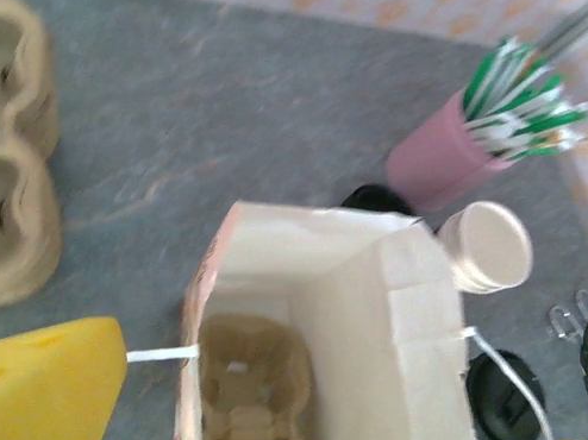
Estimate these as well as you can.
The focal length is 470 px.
Sweeping across the picture rightward, which of the black lid located at (501, 410) or the brown cup carrier located at (14, 228) gets touched first?
=> the brown cup carrier
If this photo were rotated 90 degrees clockwise, would the brown cup carrier located at (14, 228) end up above or below the black lid located at (501, 410)?
=> above
Turn the image upside down: which of the brown cup carrier located at (14, 228) or the black lid located at (501, 410) would now appear lower?
=> the brown cup carrier
